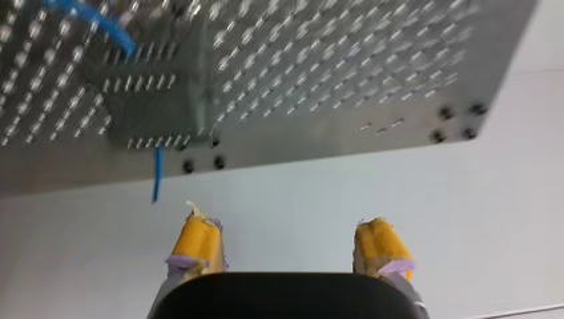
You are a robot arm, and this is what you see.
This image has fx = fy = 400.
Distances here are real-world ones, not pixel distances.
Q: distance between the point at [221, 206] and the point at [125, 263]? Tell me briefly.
Estimated: 17 cm.

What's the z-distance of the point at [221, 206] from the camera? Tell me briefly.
About 43 cm.

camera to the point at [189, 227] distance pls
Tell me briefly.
Somewhere near 12 cm.

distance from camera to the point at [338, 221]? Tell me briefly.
Somewhere near 48 cm.

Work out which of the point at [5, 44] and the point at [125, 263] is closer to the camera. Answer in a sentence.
The point at [5, 44] sits closer.

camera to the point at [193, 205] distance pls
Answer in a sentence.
The point at [193, 205] sits about 41 cm away.

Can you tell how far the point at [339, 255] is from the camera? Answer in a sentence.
It's roughly 54 cm from the lens.

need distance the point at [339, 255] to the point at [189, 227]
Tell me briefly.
About 44 cm apart.

